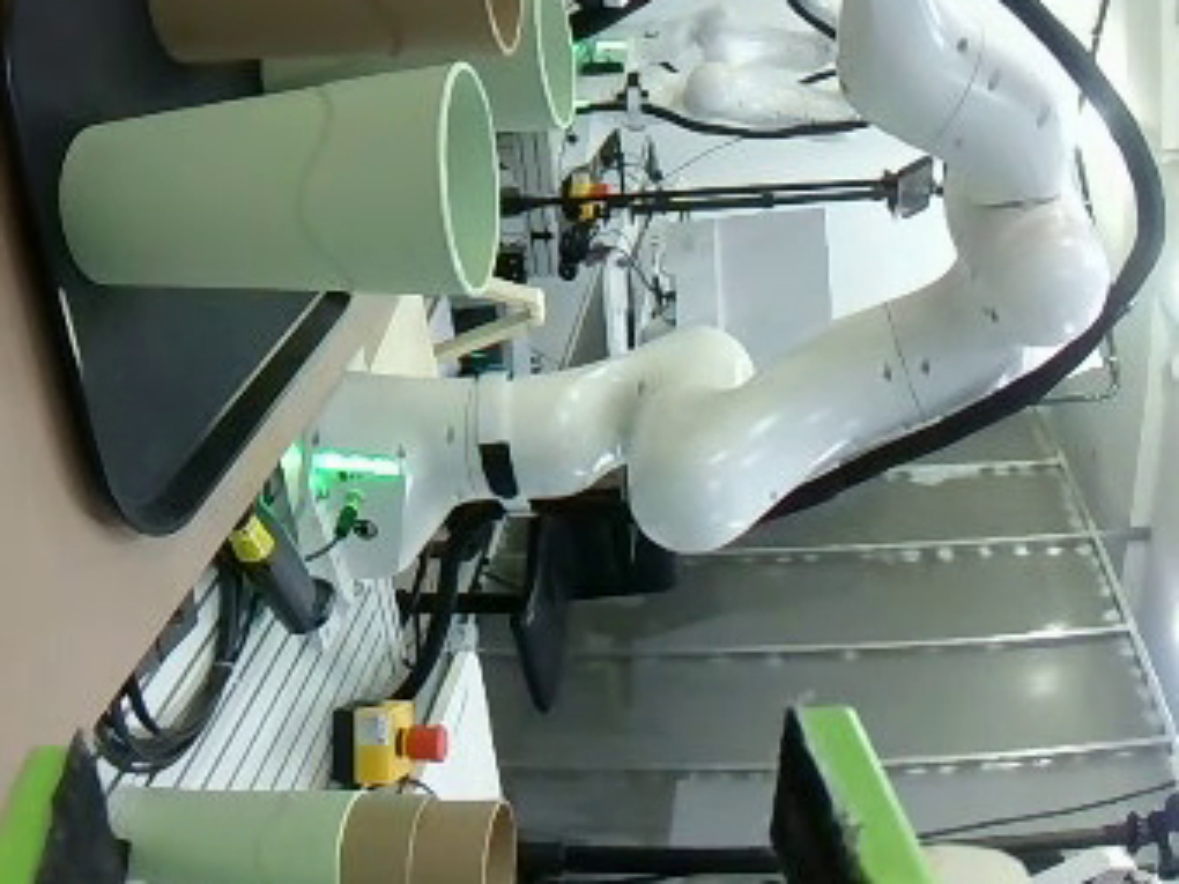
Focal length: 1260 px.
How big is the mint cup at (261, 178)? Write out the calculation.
Real size ~ 16.7 cm
Endpoints: (60, 178), (497, 178)
Size in pixels = 497 - 60 = 437 px
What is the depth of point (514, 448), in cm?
103.2
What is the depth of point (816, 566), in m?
4.35
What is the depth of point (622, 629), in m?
4.18
